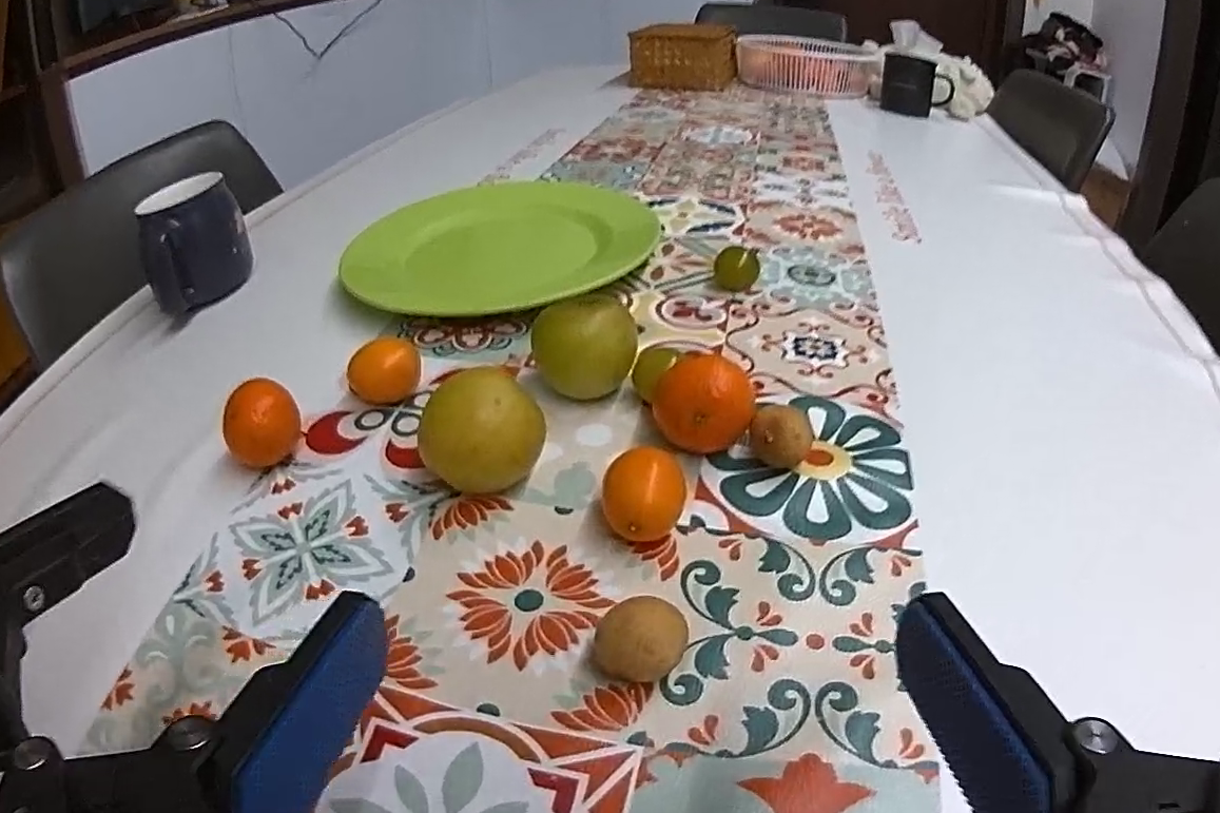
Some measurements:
Operator: Which of the small brown round fruit at column 641, row 639 or the dark blue mug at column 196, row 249 would need the larger backdrop to be photographed in full?
Robot: the dark blue mug
Operator: If the only one of the small brown round fruit at column 641, row 639 and the dark blue mug left unmoved is the one nearest the lens, is the dark blue mug left unmoved?
Robot: no
Operator: If you cropped inward from the right edge of this photo, which would be cut off first, the dark blue mug or the small brown round fruit at column 641, row 639?
Robot: the small brown round fruit
Operator: Would you be wrong to say the dark blue mug is in neither the centre nor the left of the picture?
Robot: yes
